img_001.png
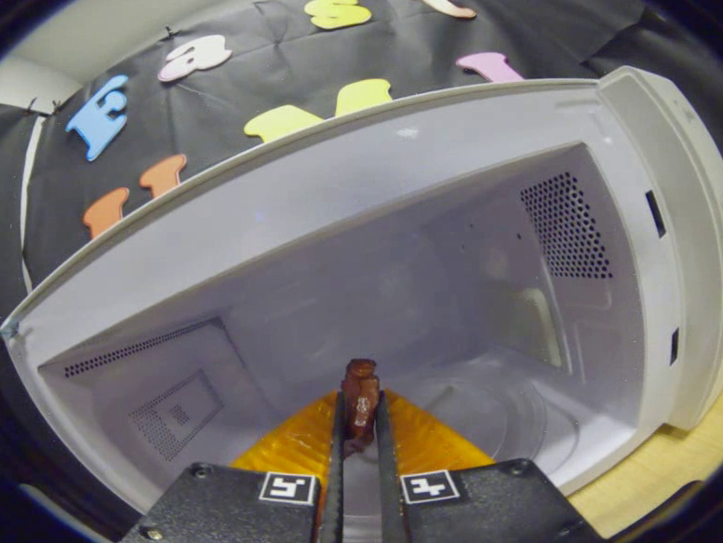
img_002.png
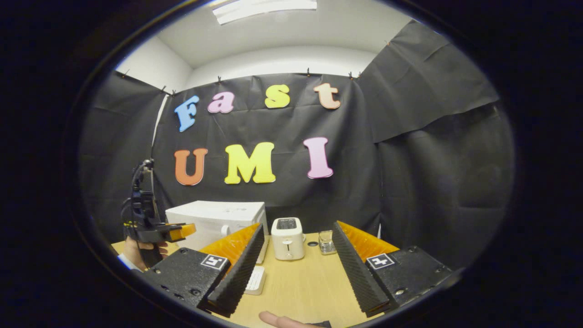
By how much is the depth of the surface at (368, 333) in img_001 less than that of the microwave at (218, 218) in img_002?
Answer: 14.8 cm
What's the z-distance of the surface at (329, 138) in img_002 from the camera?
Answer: 92.8 cm
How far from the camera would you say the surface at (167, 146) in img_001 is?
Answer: 49.5 cm
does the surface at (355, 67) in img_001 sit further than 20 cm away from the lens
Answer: Yep
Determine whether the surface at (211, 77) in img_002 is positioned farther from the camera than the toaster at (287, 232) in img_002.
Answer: Yep
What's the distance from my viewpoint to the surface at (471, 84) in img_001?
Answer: 53.6 cm
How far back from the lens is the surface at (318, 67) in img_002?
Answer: 106.7 cm
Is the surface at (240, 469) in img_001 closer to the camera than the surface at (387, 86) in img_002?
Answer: Yep
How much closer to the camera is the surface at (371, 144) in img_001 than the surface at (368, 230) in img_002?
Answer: 75.5 cm
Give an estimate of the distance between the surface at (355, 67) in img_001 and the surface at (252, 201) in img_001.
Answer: 72.7 cm
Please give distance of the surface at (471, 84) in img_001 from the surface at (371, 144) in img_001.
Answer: 70.6 cm
